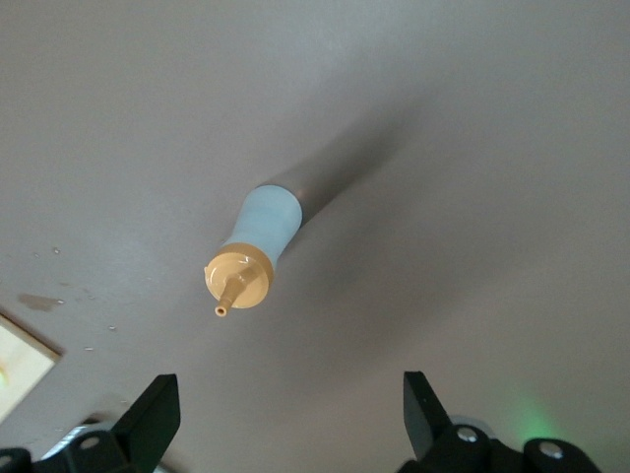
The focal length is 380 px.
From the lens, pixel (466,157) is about 408 mm away.
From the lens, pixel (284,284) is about 493 mm away.
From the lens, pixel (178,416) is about 148 mm away.
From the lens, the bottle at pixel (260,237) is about 336 mm away.
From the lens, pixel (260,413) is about 595 mm away.
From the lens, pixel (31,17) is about 386 mm away.
